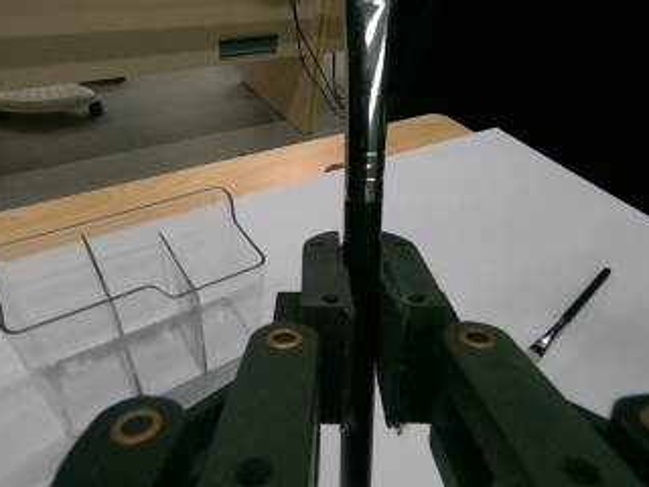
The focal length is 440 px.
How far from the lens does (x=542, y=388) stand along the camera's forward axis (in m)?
0.060

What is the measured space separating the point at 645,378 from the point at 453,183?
257 millimetres

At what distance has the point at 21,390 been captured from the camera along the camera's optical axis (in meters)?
0.262

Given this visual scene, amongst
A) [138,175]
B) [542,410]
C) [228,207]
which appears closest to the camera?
[542,410]

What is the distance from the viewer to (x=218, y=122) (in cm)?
178.5

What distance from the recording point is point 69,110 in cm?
170.4

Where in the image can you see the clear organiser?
[124, 305]

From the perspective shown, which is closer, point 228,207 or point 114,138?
point 228,207

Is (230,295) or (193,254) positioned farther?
(193,254)

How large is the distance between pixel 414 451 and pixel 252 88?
2.015 meters

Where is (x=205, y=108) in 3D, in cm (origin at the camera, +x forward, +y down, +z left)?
(186.0, -57.6, 50.7)

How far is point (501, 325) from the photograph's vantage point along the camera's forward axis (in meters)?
0.353

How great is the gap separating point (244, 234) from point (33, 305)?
0.116 metres

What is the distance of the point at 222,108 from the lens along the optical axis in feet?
6.167

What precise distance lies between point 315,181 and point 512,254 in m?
0.208

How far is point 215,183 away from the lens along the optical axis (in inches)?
18.85

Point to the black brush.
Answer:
[364,252]

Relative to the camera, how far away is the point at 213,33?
4.460 ft

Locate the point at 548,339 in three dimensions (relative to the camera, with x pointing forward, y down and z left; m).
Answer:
(0.343, 0.074, -0.173)
